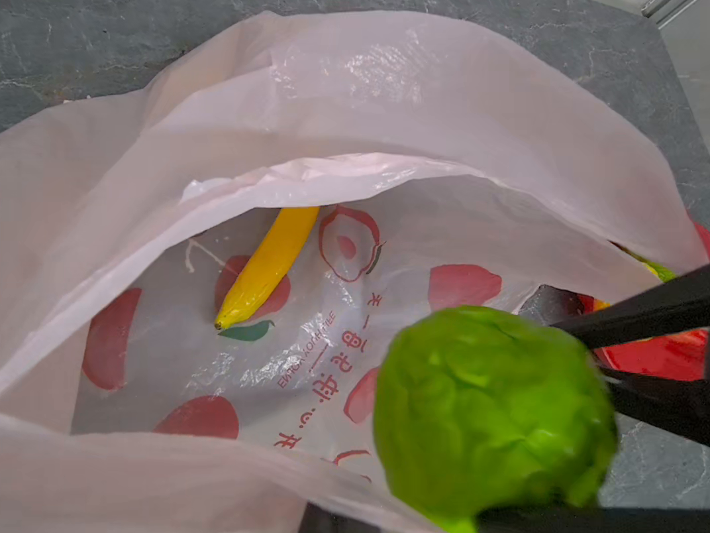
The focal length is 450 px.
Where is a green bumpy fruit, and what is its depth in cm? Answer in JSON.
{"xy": [496, 431], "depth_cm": 11.9}
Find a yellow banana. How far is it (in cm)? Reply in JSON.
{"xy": [284, 240], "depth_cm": 33.3}
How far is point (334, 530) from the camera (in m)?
0.081
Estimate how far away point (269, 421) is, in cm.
31.1
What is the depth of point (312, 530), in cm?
7.9
